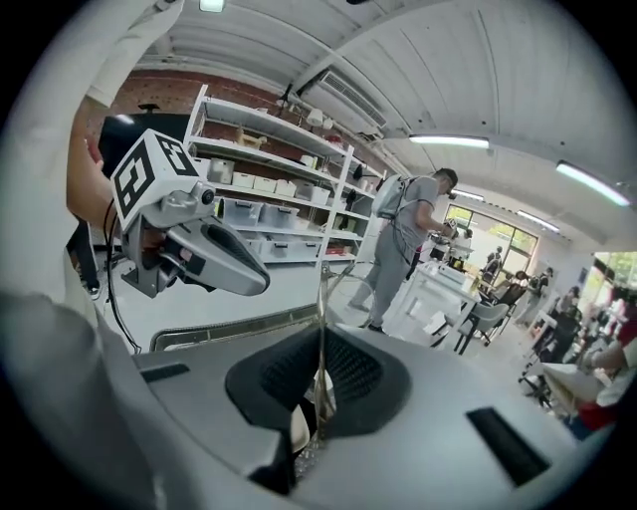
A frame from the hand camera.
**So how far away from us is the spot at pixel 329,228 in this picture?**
Somewhere near 2.30 m.

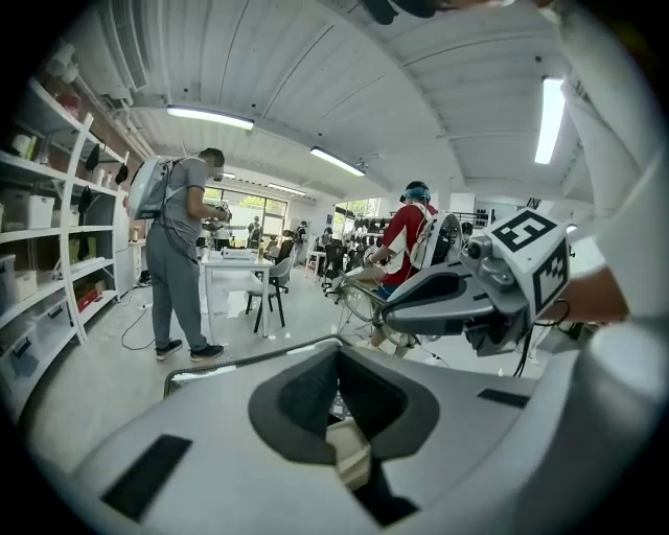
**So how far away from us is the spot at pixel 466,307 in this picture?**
Somewhere near 0.11 m.

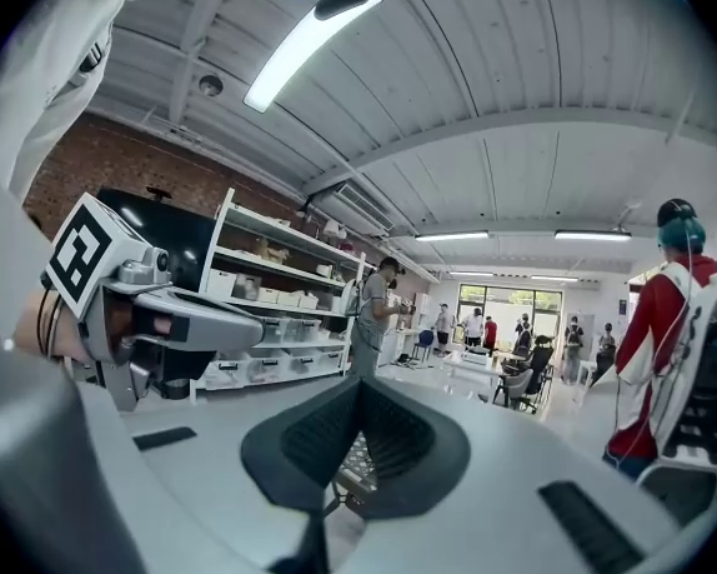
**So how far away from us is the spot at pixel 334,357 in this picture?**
Somewhere near 2.54 m.

